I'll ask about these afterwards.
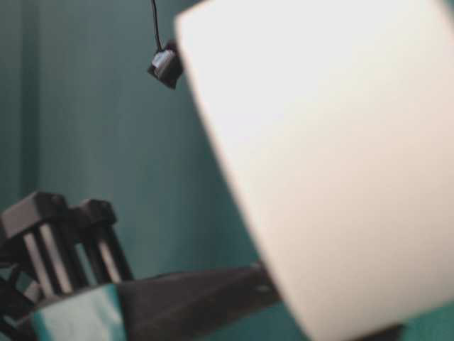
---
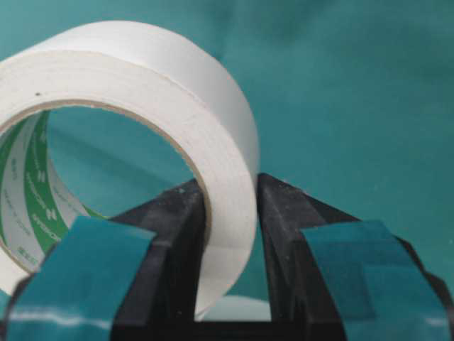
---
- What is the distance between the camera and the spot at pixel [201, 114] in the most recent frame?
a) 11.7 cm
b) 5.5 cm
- a) 11.7 cm
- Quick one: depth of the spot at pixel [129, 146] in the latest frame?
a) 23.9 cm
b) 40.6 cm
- b) 40.6 cm
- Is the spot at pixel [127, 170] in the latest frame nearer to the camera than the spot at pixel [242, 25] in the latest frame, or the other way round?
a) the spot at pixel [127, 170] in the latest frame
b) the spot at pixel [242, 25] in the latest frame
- b) the spot at pixel [242, 25] in the latest frame
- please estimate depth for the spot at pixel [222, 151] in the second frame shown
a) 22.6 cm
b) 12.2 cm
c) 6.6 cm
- b) 12.2 cm
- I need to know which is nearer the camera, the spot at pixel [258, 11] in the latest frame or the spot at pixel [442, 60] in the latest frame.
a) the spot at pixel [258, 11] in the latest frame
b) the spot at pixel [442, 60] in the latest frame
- b) the spot at pixel [442, 60] in the latest frame
